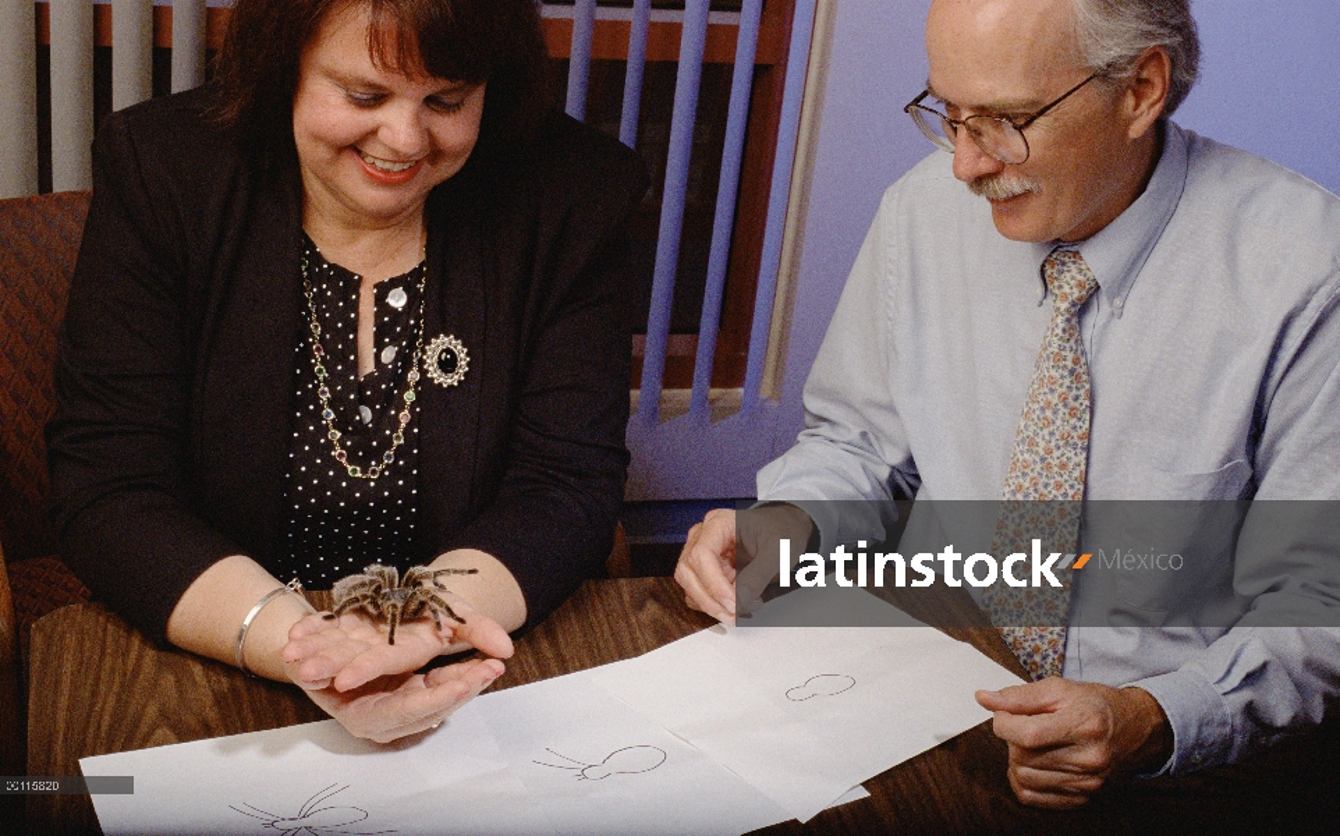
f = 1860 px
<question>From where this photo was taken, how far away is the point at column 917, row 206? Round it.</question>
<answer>163 centimeters</answer>
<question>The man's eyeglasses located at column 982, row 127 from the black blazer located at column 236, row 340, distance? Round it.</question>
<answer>61 centimeters</answer>
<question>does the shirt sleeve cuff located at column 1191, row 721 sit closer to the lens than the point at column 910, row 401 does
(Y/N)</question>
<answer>Y</answer>
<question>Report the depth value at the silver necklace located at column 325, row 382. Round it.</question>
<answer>154 centimeters</answer>
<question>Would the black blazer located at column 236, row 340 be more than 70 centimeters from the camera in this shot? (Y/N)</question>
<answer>Y</answer>
